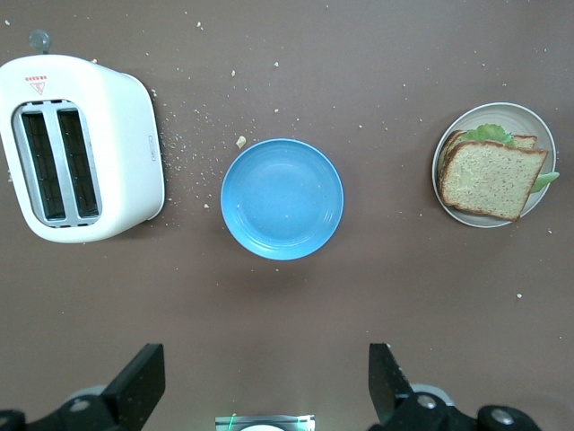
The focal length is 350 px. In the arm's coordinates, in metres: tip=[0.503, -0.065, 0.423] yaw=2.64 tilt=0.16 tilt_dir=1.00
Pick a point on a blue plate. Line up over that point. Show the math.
Blue plate: pixel (282, 190)
Where the gripper would land: (286, 194)
Gap right in the image ≈ -0.007 m
Gap up in the image ≈ 0.006 m
Image right, in the arm's axes = (cos(yaw), sin(yaw)) = (cos(2.64), sin(2.64)) = (-0.877, 0.481)
Image up, in the arm's axes = (-sin(yaw), cos(yaw)) = (-0.481, -0.877)
Move = gap right × image right + gap up × image up = -0.007 × (-0.877, 0.481) + 0.006 × (-0.481, -0.877) = (0.003, -0.009) m
Goal = tip + move = (0.503, -0.065) + (0.003, -0.009) = (0.506, -0.074) m
Length of the move = √(0.003² + (-0.009)²) = 0.009 m
Already lined up (within 0.02 m)? 0.009 < 0.02, so yes
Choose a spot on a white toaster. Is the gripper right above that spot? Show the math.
White toaster: pixel (78, 130)
Where the gripper would land: (286, 194)
Gap right in the image ≈ -0.254 m
Gap up in the image ≈ 0.107 m
Image right, in the arm's axes = (cos(yaw), sin(yaw)) = (cos(2.64), sin(2.64)) = (-0.877, 0.481)
Image up, in the arm's axes = (-sin(yaw), cos(yaw)) = (-0.481, -0.877)
Move = gap right × image right + gap up × image up = -0.254 × (-0.877, 0.481) + 0.107 × (-0.481, -0.877) = (0.171, -0.216) m
Goal = tip + move = (0.503, -0.065) + (0.171, -0.216) = (0.674, -0.281) m
Length of the move = √(0.171² + (-0.216)²) = 0.275 m
Lined up (within 0.02 m)? 0.275 ≥ 0.02, so no
